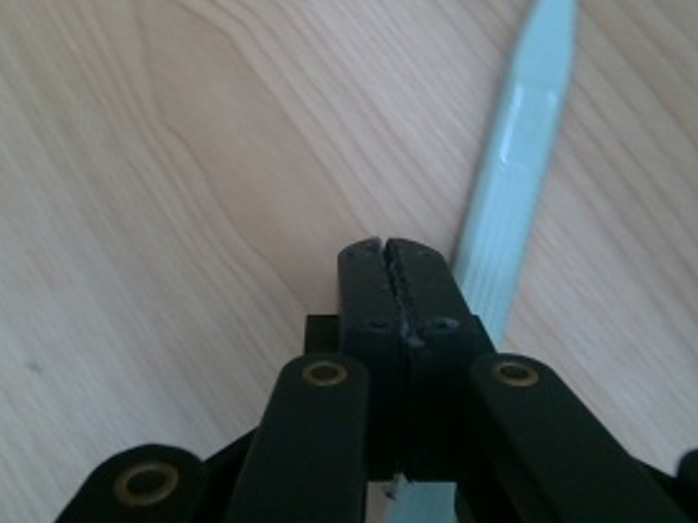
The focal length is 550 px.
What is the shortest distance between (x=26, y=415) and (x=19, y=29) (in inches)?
3.42

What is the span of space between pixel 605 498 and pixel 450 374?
0.028 meters

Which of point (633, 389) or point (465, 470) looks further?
point (633, 389)

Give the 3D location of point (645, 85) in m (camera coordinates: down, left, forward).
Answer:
(-0.039, -0.065, 0.120)

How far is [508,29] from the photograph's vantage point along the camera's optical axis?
122mm

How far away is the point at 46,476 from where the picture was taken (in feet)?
0.379

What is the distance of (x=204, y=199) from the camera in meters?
0.119

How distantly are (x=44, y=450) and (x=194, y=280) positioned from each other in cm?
4.8

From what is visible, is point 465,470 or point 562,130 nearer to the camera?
point 465,470

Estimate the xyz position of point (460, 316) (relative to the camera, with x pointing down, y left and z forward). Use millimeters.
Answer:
(8, -16, 80)

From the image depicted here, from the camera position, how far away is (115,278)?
0.119 meters

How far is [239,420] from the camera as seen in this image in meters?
0.116

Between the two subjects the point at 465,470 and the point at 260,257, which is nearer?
the point at 465,470

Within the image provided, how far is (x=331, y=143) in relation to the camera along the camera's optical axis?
0.120 meters

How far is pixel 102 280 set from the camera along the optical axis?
119mm

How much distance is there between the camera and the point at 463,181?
12.0 centimetres

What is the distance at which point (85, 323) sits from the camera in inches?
4.64

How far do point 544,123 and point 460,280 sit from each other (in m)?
0.041

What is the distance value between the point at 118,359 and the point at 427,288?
0.071m

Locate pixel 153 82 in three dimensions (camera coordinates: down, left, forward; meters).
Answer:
(-0.040, 0.043, 0.121)
